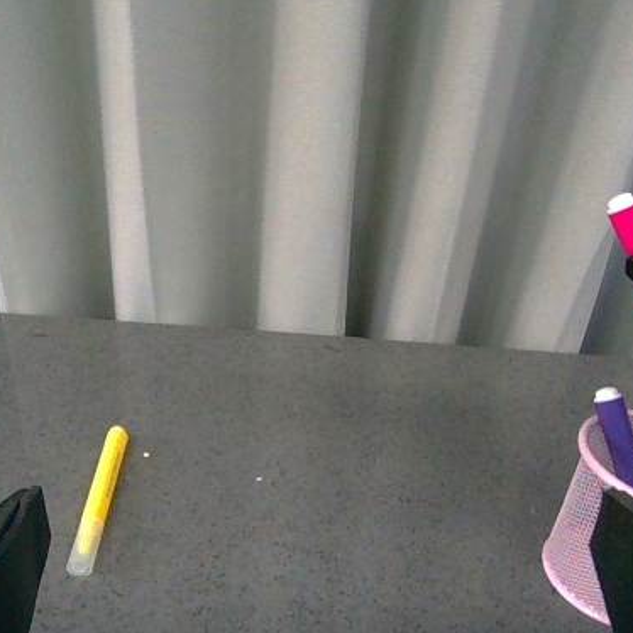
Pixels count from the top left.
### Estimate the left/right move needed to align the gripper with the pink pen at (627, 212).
right 16.7 centimeters

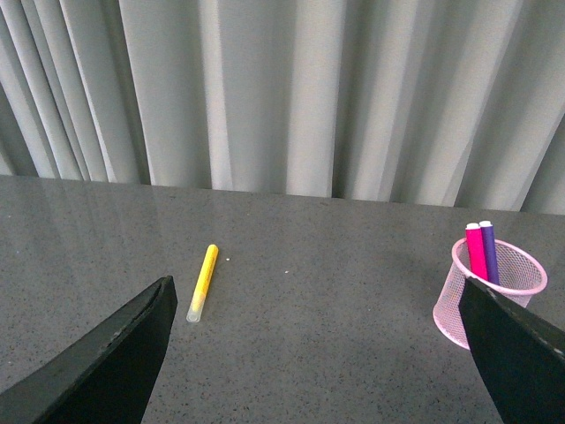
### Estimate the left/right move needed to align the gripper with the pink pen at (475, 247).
right 19.3 centimeters

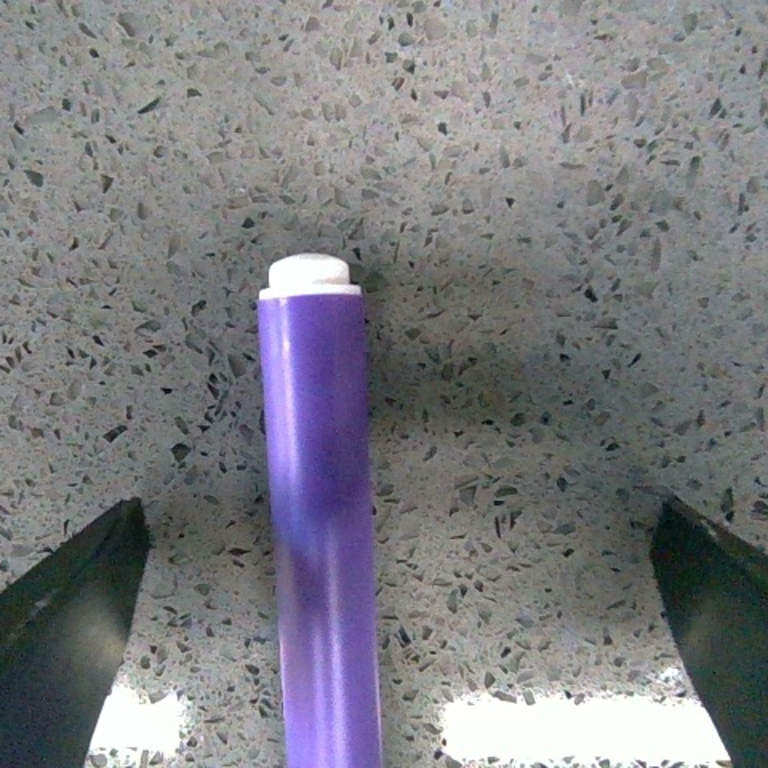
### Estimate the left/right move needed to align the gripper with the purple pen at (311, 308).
left 1.2 centimeters

